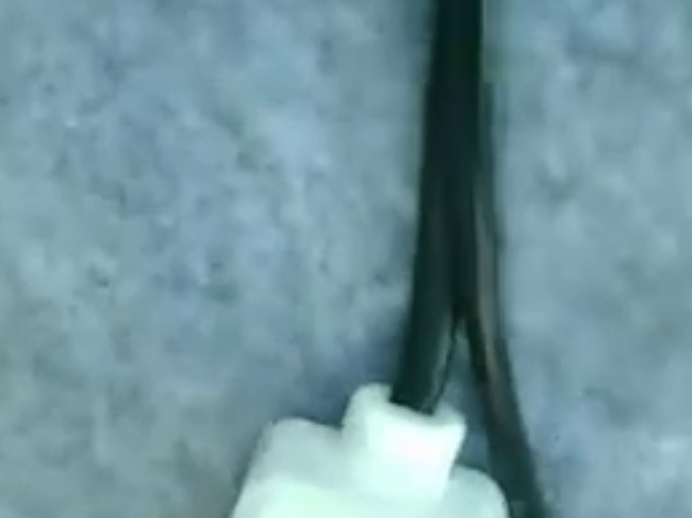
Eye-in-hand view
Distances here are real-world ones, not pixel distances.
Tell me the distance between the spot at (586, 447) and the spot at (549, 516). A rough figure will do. 0.01m.
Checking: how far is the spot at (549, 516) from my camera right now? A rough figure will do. 0.13m.
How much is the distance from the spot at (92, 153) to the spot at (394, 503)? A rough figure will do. 0.05m.
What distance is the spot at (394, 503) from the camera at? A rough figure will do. 0.12m.
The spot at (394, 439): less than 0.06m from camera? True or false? False.
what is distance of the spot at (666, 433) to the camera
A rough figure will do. 0.13m.
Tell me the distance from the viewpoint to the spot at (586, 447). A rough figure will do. 0.13m.
